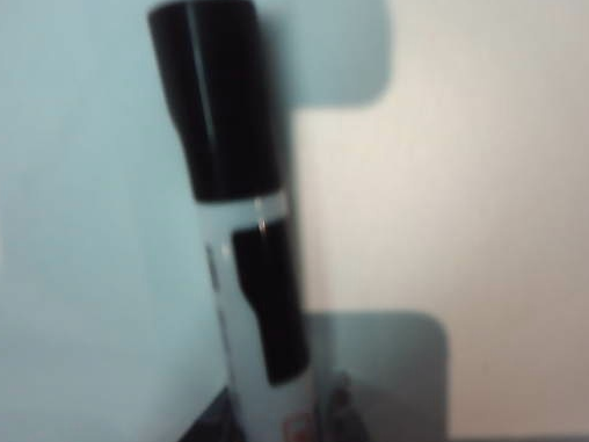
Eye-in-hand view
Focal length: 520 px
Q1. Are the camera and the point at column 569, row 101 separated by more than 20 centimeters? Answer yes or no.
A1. No.

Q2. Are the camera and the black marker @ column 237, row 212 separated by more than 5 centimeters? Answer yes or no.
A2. Yes.

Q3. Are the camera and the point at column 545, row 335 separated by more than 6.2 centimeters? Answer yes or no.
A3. Yes.

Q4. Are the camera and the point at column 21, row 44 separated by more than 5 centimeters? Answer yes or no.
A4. Yes.

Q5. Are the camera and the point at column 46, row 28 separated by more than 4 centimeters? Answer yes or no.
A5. Yes.

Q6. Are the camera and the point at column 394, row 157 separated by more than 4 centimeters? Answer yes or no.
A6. Yes.

